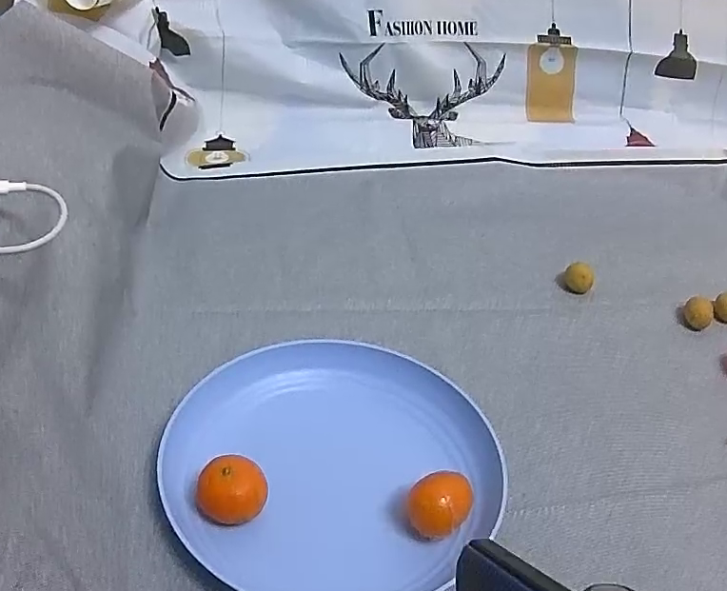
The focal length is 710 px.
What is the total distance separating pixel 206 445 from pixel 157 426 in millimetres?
35

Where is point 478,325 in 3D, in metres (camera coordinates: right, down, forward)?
(0.089, 0.021, 0.545)

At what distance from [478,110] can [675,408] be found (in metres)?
0.446

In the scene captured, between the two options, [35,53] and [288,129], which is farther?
[288,129]

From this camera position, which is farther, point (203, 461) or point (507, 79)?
point (507, 79)

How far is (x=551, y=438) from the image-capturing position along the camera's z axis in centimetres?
46.3

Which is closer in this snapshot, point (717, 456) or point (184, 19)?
point (717, 456)

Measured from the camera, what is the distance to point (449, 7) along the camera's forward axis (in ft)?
2.459

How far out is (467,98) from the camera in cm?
80.7

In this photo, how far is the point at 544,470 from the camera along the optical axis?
0.440 meters

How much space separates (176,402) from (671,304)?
16.76 inches

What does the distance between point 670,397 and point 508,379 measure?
0.433 feet

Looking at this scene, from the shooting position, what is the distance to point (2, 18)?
0.450 metres

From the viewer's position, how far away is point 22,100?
45.0cm

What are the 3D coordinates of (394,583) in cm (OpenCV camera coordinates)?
(2.0, 15.2, 35.6)

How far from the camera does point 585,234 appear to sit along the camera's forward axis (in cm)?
65.3

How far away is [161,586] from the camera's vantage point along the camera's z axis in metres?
0.328
